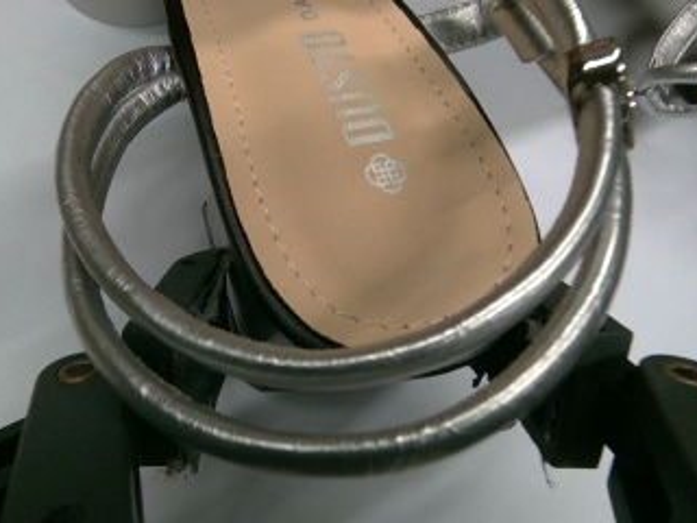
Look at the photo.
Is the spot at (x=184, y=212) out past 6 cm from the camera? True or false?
true
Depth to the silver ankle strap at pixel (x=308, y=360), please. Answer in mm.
The camera is 55 mm from the silver ankle strap at pixel (x=308, y=360).
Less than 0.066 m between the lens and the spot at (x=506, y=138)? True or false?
false
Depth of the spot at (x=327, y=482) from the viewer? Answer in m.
That's 0.108 m.
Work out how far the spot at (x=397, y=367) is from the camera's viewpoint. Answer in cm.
Its depth is about 5.6 cm.
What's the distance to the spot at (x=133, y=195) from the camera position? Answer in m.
The camera is 0.120 m from the spot at (x=133, y=195).
